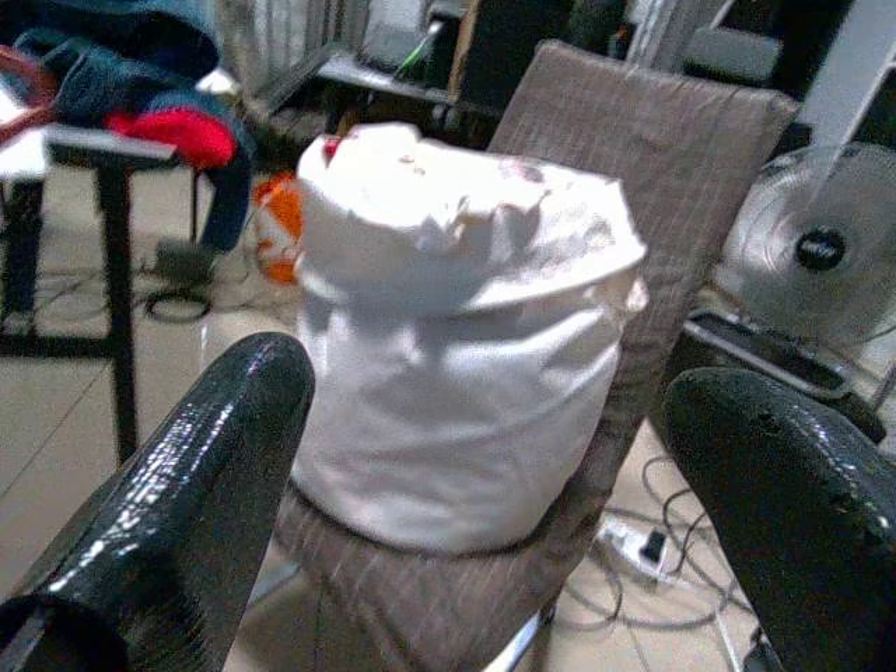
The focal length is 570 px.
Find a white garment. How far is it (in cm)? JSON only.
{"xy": [468, 276], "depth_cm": 44.7}
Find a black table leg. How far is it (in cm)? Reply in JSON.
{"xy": [119, 335], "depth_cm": 66.4}
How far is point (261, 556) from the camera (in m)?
0.081
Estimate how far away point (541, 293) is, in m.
0.453
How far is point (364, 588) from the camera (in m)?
0.539
